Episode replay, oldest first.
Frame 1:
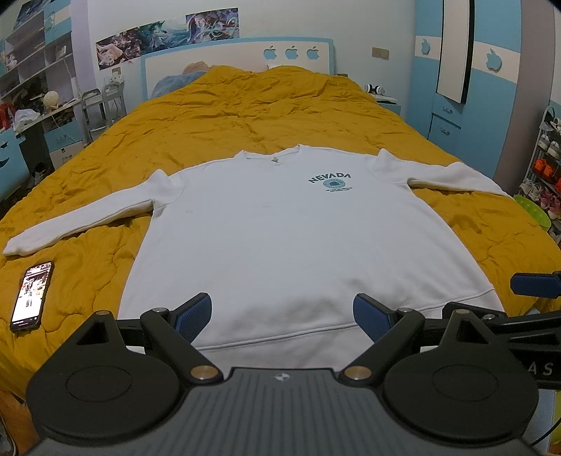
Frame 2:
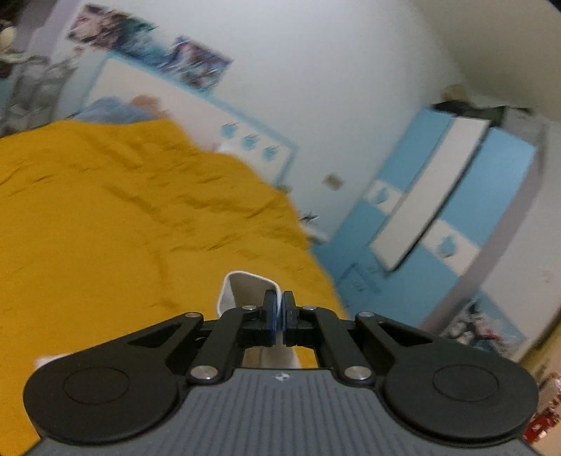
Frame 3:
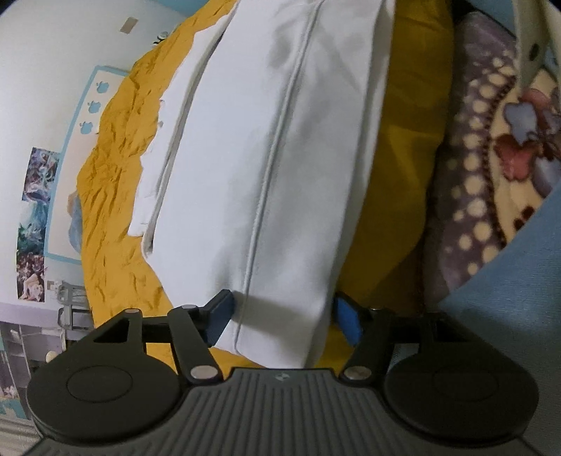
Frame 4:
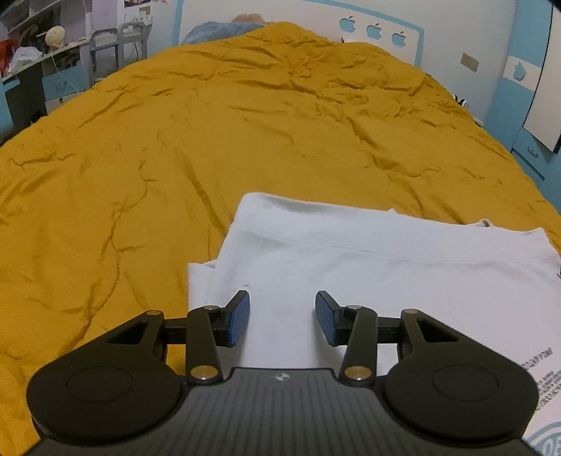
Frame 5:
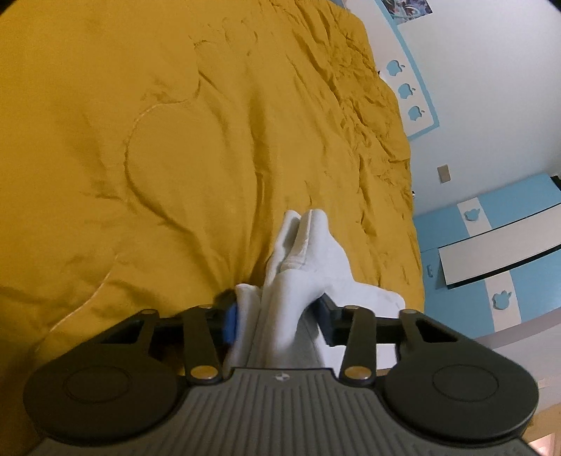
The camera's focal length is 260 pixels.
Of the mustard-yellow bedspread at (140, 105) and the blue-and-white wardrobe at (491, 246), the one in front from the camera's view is the mustard-yellow bedspread.
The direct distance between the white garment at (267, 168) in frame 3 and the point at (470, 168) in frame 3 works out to 7 in.
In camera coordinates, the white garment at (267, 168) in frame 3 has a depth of 6 in.
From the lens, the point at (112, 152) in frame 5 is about 4 in away.
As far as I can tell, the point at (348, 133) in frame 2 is 78 in from the camera.
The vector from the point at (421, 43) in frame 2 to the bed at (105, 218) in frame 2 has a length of 105 in.
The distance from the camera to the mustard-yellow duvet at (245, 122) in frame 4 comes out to 18 in.
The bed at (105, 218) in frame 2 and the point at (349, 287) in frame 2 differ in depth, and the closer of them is the bed at (105, 218) in frame 2.
